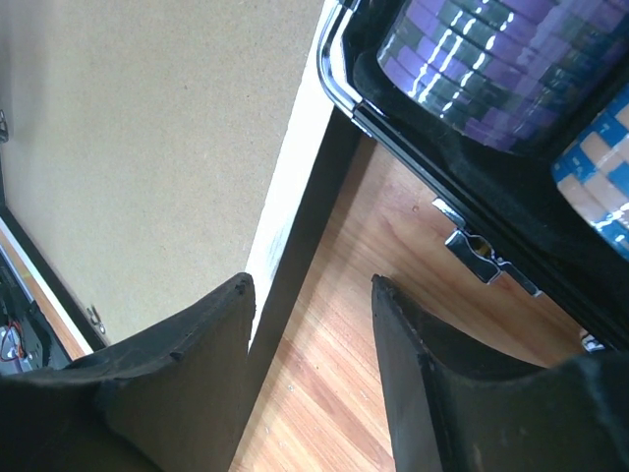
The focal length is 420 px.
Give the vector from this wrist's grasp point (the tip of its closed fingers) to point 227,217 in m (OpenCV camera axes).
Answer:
(-0.038, -0.025, 0.038)

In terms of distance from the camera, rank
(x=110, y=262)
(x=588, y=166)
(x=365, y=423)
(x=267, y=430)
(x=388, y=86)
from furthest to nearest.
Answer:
(x=110, y=262), (x=267, y=430), (x=365, y=423), (x=388, y=86), (x=588, y=166)

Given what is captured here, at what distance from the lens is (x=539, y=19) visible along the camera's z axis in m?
0.06

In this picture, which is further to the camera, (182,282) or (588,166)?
(182,282)

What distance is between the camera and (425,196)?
0.13 metres

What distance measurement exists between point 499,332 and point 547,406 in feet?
0.33

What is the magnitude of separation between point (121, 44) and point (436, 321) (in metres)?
0.20

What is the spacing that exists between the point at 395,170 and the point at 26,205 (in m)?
0.36

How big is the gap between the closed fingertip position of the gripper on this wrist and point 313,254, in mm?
21

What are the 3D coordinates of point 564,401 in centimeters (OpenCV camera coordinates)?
(1.9, 1.3, 3.1)

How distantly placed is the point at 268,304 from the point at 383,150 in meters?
0.08

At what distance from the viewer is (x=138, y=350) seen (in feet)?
0.27

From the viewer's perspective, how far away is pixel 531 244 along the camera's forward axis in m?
0.08

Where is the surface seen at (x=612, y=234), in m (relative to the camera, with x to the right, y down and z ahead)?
(0.045, 0.000, 0.061)

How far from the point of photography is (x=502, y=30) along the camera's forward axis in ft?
0.21

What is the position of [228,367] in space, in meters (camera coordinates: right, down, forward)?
(-0.022, 0.033, 0.108)

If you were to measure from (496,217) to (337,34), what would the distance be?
0.05 meters

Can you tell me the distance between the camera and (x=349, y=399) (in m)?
0.18

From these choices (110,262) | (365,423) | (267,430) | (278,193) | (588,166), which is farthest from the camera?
(110,262)

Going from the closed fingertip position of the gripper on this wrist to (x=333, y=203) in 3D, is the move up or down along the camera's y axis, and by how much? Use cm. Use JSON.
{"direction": "up", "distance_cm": 2.9}

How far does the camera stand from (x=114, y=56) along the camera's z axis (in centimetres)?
21.5

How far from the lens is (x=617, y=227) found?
0.06 m

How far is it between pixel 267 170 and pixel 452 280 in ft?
0.26

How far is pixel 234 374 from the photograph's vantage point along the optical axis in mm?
114

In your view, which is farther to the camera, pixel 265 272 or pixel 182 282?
pixel 182 282

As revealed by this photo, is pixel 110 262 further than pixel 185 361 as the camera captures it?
Yes

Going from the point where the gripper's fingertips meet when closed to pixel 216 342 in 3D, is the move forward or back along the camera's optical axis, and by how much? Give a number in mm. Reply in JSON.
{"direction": "back", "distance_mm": 51}
